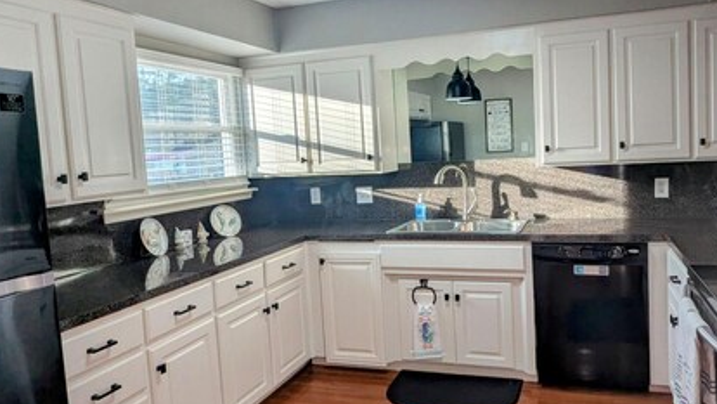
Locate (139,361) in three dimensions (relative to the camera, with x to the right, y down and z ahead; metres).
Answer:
(-0.85, 0.62, 2.17)

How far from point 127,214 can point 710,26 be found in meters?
3.29

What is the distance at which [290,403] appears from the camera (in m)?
3.00

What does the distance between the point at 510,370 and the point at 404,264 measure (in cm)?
86

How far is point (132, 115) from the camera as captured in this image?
260cm

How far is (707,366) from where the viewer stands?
160 cm

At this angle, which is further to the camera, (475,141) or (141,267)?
(475,141)

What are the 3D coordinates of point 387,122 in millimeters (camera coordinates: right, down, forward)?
(205, -540, 3474)

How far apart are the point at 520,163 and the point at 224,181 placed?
6.60 ft

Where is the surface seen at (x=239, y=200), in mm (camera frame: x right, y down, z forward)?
(-827, -17, 3823)

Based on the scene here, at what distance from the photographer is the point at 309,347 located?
3.36m

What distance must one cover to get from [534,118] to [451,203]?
81 centimetres

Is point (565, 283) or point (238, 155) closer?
point (565, 283)

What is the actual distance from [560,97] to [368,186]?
4.90 feet

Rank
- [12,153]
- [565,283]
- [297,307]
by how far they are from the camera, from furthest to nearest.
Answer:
[297,307] > [565,283] > [12,153]

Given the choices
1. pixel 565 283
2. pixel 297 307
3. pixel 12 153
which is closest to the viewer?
pixel 12 153

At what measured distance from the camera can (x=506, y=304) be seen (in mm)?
2875

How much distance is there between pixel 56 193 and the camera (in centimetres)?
225

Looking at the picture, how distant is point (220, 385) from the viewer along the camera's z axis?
2.61 meters

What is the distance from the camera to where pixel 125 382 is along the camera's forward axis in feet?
6.94

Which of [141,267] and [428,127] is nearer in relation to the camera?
[141,267]

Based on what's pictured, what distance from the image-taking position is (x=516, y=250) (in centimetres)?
279

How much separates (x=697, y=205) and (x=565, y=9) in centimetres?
140
